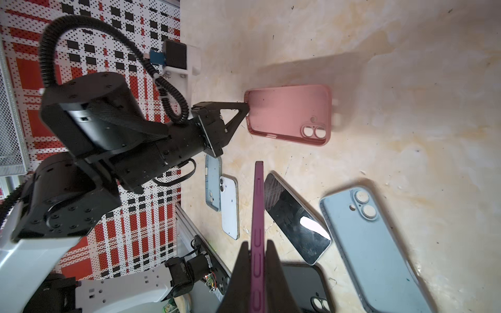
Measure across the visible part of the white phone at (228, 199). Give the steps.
Real span ≈ 14.8 cm
Edges: (228, 177), (230, 236)
Apparent span = √((230 - 228)² + (236 - 177)²) = 59 px
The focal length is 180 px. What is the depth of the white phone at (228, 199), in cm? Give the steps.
Depth = focal length × real span / apparent span = 180 × 14.8 / 59 = 45.2 cm
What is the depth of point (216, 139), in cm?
24.6
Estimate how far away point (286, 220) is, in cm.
31.0
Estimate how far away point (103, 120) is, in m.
0.162
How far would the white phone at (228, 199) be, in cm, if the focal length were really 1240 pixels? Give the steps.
Depth = focal length × real span / apparent span = 1240 × 14.8 / 59 = 311.1 cm
